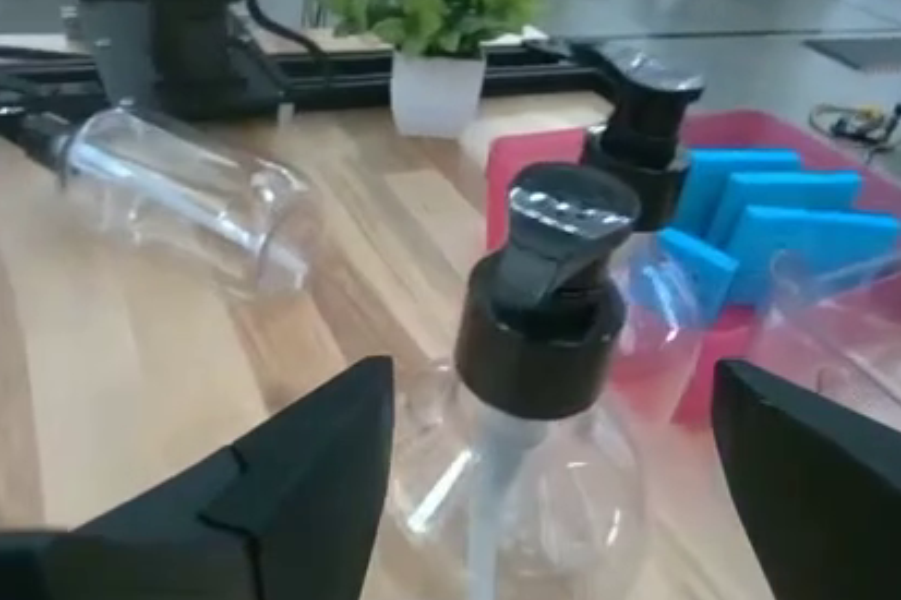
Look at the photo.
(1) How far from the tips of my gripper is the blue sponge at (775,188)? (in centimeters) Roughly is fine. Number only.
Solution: 38
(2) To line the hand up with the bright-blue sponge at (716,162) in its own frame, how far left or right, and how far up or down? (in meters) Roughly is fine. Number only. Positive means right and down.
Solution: 0.14, 0.04
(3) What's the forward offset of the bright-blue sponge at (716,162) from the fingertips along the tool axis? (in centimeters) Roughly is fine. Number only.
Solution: 35
